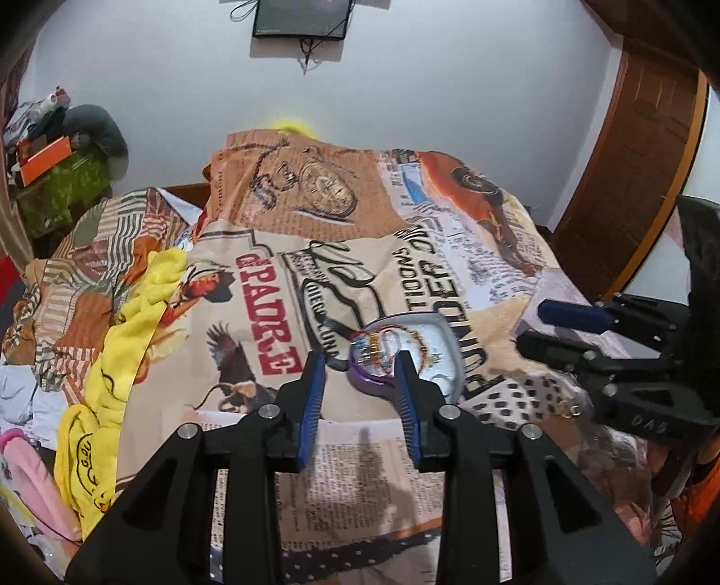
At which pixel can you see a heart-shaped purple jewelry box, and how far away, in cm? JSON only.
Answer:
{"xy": [443, 360], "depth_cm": 22.8}

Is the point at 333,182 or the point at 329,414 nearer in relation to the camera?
the point at 329,414

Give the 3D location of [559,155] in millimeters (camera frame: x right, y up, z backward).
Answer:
(1439, 977, -1446)

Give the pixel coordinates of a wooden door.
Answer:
(639, 171)

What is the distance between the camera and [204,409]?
0.581 ft

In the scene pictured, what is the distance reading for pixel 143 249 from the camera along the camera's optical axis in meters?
0.562

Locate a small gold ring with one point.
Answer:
(567, 409)

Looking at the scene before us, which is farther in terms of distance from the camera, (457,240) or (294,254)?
(457,240)

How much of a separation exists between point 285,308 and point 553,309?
0.227 metres

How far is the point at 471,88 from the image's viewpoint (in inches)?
43.22

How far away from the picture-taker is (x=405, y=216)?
55.7cm

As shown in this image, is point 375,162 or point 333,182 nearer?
point 333,182

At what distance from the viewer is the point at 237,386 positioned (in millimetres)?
193

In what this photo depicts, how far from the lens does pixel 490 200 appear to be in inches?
25.09

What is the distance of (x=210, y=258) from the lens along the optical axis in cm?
35.2

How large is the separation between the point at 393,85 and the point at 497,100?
2.079 ft

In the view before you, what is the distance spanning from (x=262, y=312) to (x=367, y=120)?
1281mm

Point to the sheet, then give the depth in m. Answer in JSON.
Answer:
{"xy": [335, 476], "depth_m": 0.159}

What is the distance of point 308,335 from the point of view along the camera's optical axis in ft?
0.818

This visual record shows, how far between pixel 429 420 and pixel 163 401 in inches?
9.00

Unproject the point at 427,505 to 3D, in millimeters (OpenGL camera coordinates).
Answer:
(49, -156, -152)
